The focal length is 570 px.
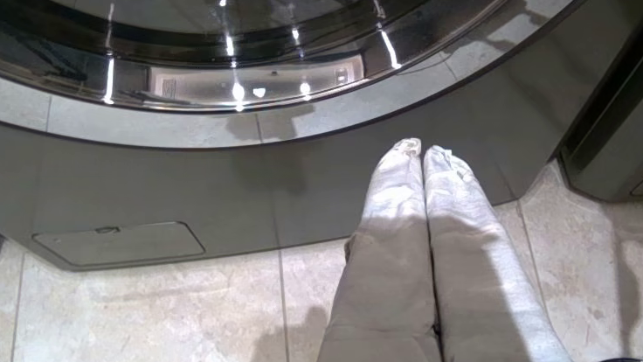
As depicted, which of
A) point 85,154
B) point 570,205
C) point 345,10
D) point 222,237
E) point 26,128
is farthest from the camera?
point 570,205

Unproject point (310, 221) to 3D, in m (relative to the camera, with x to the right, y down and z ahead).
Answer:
(-0.011, 0.048, 0.683)

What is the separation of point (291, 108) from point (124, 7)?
0.135 metres

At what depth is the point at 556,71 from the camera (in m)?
0.482

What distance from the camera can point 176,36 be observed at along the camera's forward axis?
0.398 metres

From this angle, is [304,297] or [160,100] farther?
[304,297]

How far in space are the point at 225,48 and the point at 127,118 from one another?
0.292 ft

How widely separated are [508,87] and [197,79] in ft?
0.851

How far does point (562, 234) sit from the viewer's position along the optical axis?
761mm

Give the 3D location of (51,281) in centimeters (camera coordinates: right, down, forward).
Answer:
(-34.8, 13.0, 76.9)

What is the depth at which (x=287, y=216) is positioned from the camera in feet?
2.169

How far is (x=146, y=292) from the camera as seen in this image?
75.7 cm

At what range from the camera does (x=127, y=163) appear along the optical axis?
50.5 cm

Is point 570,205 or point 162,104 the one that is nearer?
point 162,104

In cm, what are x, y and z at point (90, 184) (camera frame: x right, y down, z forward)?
(-20.6, 0.3, 53.3)

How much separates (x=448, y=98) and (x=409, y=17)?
108mm

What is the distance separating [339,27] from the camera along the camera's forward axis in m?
0.404

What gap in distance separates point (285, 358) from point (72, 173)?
0.344 meters

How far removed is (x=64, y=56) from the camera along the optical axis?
38.6cm

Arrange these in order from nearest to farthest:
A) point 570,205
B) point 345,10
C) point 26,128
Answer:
point 345,10 → point 26,128 → point 570,205

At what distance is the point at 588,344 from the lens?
0.693 meters

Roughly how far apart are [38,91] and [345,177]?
0.296 m

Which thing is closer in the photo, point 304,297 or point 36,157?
point 36,157
